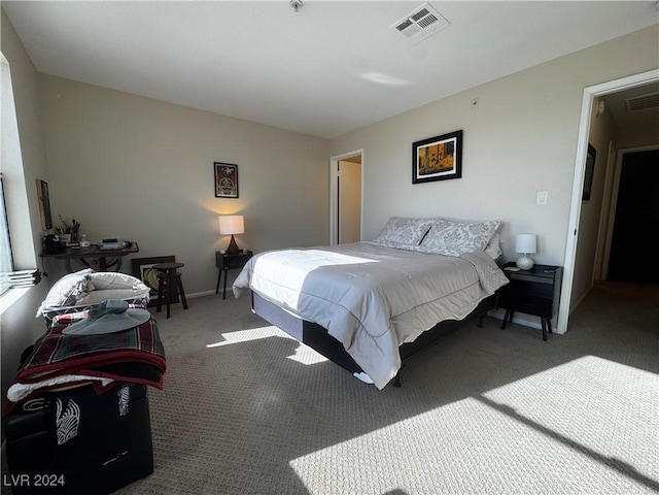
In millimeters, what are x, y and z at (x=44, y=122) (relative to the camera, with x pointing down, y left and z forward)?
(-1279, 2912, 2820)

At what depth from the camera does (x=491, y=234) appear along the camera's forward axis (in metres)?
2.80

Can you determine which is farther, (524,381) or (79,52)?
(79,52)

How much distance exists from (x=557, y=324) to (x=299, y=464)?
2.72 meters

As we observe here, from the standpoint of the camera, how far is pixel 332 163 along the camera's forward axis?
519 cm

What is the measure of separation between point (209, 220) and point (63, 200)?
152 cm

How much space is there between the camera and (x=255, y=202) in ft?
14.4

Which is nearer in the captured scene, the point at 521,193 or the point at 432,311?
the point at 432,311

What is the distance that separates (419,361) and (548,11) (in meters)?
2.69

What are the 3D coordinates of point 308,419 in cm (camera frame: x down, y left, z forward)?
(97, 12, 157)

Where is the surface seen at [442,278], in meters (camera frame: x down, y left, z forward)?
(0.24, -0.85, 2.07)

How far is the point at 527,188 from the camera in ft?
9.15

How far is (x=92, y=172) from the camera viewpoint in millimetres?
3113

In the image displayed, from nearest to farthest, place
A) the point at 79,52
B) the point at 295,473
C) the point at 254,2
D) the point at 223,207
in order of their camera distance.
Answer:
the point at 295,473
the point at 254,2
the point at 79,52
the point at 223,207

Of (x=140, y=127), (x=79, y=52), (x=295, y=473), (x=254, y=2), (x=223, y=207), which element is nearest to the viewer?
(x=295, y=473)

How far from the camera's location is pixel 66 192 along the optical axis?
2994 mm

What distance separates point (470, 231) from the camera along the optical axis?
290 centimetres

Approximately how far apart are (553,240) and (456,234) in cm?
85

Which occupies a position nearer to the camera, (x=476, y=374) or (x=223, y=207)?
(x=476, y=374)

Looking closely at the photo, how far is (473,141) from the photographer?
316 cm

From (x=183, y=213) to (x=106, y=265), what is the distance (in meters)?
1.15

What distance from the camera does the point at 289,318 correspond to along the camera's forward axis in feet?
7.59

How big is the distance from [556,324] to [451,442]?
6.68ft
